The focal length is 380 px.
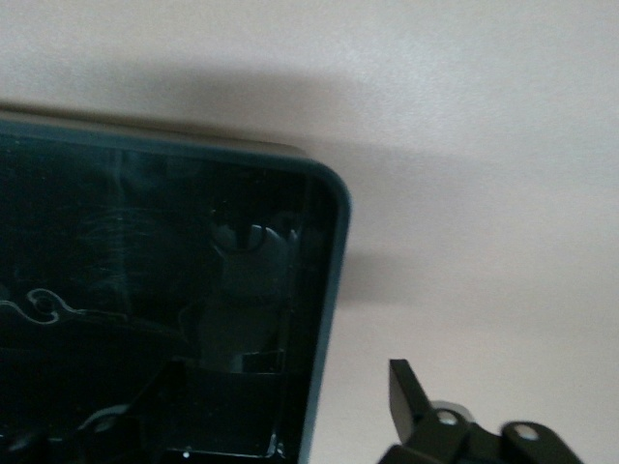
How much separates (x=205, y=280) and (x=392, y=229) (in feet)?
0.370

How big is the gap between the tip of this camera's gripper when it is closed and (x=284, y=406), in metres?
0.106

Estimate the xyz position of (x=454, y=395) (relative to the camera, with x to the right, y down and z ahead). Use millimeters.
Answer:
(96, 110, 252)

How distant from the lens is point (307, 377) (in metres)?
0.235

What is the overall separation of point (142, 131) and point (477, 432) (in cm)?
19.3

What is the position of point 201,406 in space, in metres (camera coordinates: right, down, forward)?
(-0.076, 0.119, 0.256)

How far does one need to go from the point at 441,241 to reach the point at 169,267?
0.520 ft

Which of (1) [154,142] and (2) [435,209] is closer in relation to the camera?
(1) [154,142]

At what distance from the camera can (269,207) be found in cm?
20.1

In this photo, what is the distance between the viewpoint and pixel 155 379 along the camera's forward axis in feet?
0.438

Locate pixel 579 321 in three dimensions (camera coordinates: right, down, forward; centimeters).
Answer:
(16.8, 5.5, 23.2)

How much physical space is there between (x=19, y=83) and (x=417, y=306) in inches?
9.73

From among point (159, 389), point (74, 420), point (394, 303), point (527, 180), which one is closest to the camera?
point (159, 389)

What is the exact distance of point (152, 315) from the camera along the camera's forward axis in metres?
0.231

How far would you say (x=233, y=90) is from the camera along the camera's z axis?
0.188 meters

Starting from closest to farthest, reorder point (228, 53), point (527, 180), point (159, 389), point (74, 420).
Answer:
point (159, 389)
point (228, 53)
point (527, 180)
point (74, 420)

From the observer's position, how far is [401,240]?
214 mm

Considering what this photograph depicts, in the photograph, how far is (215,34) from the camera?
0.589 ft

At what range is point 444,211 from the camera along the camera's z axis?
0.684ft

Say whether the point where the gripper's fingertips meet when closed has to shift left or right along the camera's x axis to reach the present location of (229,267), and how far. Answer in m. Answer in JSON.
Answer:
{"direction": "left", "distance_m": 0.037}

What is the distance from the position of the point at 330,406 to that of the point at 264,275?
11.0 centimetres

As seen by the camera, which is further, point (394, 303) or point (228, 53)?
point (394, 303)

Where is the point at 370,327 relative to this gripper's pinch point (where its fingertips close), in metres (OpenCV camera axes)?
(0.048, -0.001, 0.070)

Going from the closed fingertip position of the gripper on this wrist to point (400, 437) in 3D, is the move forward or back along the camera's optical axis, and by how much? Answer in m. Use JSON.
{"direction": "back", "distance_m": 0.034}

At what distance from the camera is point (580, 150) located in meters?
0.197

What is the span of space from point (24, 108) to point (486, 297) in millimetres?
276

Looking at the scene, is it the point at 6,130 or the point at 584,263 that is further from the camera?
the point at 584,263
